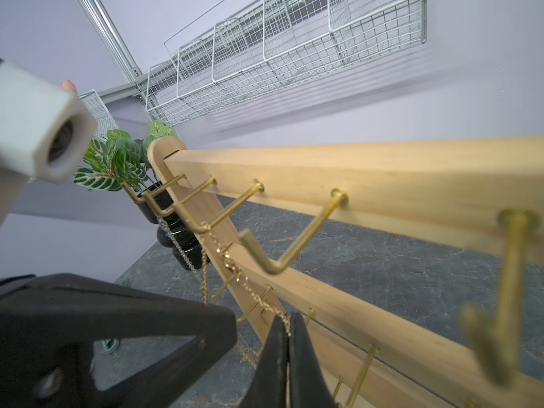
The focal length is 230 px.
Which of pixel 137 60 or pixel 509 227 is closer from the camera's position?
pixel 509 227

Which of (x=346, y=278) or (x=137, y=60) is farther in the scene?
(x=137, y=60)

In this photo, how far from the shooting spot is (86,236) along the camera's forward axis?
603mm

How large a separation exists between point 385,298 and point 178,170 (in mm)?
305

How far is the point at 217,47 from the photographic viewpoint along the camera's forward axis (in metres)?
0.52

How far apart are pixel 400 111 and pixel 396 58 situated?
0.09 m

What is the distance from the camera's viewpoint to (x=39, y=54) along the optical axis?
54.7 cm

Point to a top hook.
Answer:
[229, 208]

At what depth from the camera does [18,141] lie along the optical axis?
0.217 ft

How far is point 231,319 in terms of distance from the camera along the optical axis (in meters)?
0.11

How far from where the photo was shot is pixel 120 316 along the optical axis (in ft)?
0.27

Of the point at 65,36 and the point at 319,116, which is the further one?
the point at 65,36

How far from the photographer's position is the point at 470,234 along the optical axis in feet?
0.15

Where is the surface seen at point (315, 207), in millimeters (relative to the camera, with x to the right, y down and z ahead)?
(15, 1, 77)

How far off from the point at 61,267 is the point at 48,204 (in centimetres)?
13.6

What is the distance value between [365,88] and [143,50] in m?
0.59

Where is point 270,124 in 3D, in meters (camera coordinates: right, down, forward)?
(-0.002, -0.198, 0.603)

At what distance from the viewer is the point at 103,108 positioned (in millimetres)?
521
